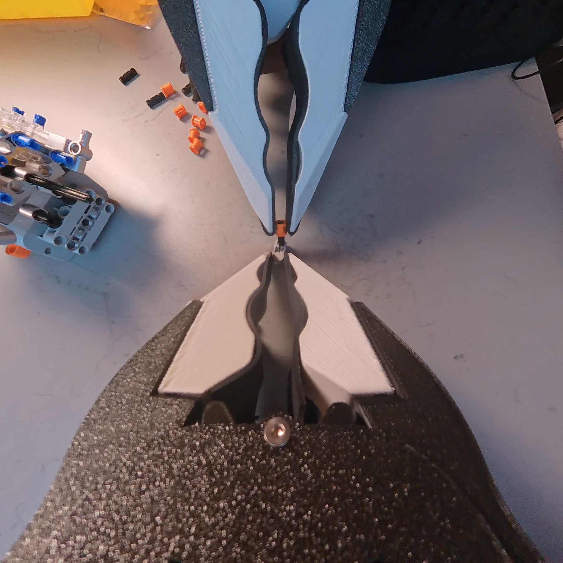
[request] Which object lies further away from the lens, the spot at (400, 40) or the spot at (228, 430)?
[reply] spot at (400, 40)
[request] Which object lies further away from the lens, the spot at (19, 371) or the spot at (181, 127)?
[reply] spot at (181, 127)
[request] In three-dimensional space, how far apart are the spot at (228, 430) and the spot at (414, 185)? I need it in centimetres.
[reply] 18
